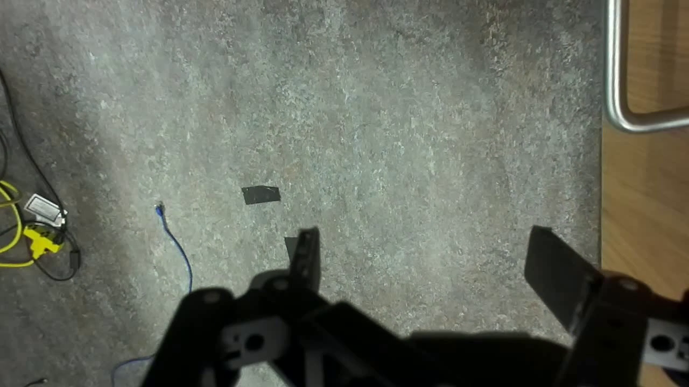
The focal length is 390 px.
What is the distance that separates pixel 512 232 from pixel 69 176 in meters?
1.19

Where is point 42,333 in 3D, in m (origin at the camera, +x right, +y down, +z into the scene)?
(-1.029, 0.472, 1.338)

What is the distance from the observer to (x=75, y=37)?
3.063 ft

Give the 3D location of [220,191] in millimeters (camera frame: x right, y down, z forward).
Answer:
(-333, -9, 1046)

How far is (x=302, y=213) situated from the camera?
3.411ft

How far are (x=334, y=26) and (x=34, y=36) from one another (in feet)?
2.38

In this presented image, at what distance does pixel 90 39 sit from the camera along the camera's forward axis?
932 millimetres

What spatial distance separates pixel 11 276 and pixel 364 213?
115.2cm

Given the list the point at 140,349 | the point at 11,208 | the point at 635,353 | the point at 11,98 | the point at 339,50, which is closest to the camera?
the point at 635,353

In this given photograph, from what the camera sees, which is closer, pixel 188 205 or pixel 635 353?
pixel 635 353

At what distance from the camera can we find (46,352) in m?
1.37

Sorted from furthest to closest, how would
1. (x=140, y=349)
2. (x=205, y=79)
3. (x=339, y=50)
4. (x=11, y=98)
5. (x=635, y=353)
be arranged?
(x=140, y=349) > (x=11, y=98) > (x=205, y=79) > (x=339, y=50) > (x=635, y=353)

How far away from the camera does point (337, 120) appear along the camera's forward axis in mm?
932

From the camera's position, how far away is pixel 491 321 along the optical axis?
3.560 feet

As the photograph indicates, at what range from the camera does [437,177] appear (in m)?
0.95

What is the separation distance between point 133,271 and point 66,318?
1.140 feet

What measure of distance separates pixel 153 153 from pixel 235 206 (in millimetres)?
248

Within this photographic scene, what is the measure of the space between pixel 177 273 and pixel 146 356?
386 millimetres

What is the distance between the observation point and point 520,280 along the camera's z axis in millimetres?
1030

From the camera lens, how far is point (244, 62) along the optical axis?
2.983 ft

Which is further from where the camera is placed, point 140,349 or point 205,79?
point 140,349

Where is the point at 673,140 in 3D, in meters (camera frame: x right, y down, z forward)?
(0.530, -0.088, 0.641)
